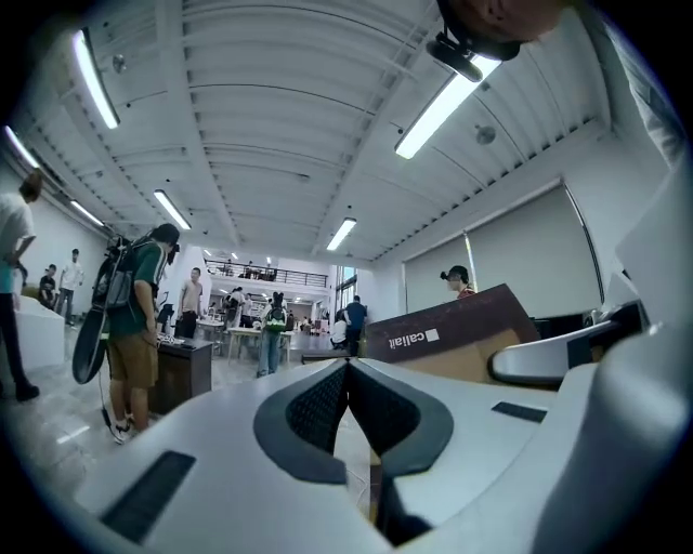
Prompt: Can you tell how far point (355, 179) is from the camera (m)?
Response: 2.02 metres

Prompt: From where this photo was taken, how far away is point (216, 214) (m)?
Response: 2.72 metres

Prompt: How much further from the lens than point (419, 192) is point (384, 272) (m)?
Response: 2.23 metres

